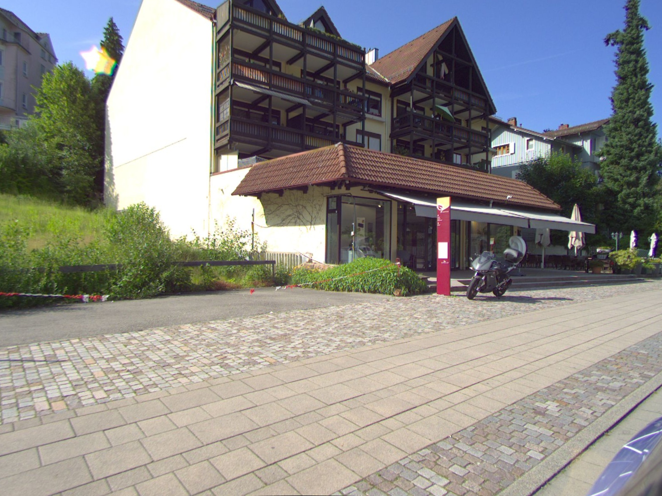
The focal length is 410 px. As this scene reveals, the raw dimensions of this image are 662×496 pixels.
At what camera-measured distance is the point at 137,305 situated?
350 inches

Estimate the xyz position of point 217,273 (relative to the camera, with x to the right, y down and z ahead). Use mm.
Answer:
(-4264, 916, 15228)

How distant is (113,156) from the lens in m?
31.1

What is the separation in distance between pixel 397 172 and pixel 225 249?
7887 mm

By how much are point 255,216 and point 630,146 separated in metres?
32.5

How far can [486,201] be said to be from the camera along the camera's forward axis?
1909 centimetres

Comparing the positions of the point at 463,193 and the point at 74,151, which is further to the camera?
the point at 74,151

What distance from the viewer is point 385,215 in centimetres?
1655

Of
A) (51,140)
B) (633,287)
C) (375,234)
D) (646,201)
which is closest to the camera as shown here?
(633,287)

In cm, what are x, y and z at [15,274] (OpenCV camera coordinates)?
(-706, 57, 878)

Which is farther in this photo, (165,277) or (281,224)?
(281,224)

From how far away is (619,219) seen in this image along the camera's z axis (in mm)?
34731

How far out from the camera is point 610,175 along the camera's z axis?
120 ft

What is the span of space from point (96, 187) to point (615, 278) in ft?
119

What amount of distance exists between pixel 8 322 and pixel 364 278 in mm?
7884

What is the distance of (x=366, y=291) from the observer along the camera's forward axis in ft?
37.8

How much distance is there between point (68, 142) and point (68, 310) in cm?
2913

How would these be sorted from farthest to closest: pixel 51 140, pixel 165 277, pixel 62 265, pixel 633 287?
pixel 51 140, pixel 633 287, pixel 165 277, pixel 62 265

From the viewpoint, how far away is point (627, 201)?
112 ft

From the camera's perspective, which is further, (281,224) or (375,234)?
(375,234)

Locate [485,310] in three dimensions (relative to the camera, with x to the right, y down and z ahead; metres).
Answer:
(3.23, 1.27, 8.87)

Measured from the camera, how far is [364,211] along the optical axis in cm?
1753

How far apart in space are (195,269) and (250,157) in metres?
6.56
